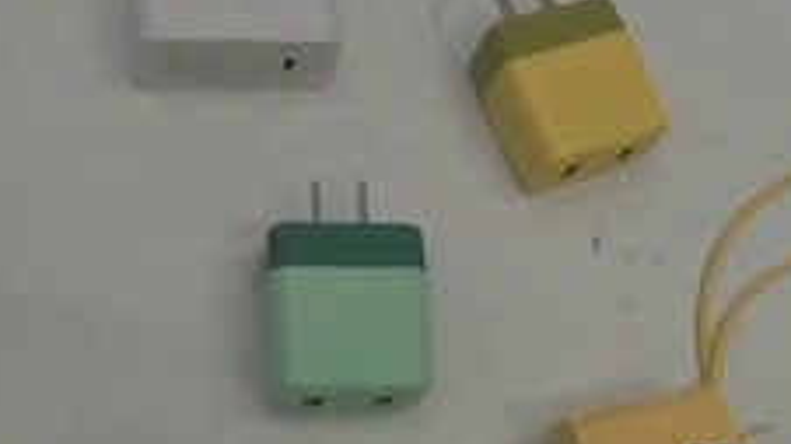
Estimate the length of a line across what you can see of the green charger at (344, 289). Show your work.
True size ≈ 4.9 cm
Edges: (341, 220), (352, 412)
Size in the image = sqrt((352 - 341)^2 + (412 - 220)^2) = 192 px
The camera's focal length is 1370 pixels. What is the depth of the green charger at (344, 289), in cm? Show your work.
Distance = focal length * true size / size in the image = 1370 * 4.9 / 192 = 35.0 cm
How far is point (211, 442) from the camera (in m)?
0.350
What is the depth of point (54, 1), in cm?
38.6
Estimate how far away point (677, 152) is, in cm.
40.4
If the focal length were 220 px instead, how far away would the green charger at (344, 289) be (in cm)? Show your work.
Distance = focal length * true size / size in the image = 220 * 4.9 / 192 = 5.6 cm
